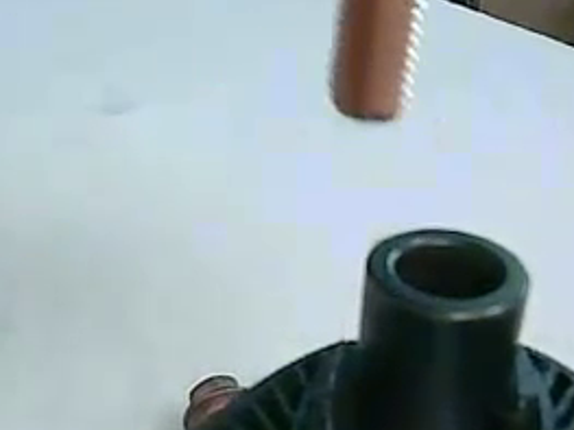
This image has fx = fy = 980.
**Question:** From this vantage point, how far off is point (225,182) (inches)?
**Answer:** 14.8

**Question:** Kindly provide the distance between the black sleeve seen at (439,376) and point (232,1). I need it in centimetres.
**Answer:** 43.5

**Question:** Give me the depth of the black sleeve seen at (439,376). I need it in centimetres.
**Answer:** 11.5

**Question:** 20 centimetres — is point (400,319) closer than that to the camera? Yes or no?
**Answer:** yes

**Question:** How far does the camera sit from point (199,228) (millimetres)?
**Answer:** 351

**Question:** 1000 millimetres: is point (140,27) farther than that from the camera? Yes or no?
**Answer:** no

